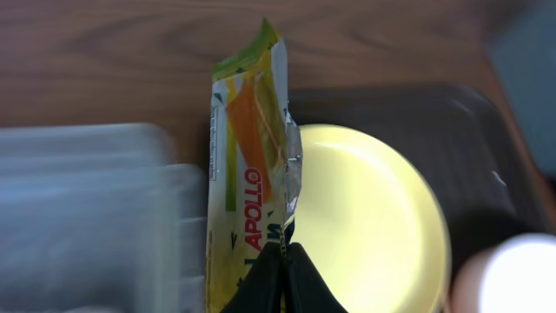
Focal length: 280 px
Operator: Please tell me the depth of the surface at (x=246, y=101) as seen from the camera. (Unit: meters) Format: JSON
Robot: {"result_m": 0.107}
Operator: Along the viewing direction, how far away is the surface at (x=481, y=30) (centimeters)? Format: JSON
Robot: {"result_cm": 33.9}
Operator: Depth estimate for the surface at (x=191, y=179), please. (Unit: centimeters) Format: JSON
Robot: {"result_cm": 24.1}
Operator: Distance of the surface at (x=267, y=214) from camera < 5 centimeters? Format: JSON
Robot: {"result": false}
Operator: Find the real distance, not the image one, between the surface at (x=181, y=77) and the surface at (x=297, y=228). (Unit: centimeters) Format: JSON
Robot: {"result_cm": 18.5}
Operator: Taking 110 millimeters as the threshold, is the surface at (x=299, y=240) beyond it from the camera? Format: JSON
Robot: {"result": true}
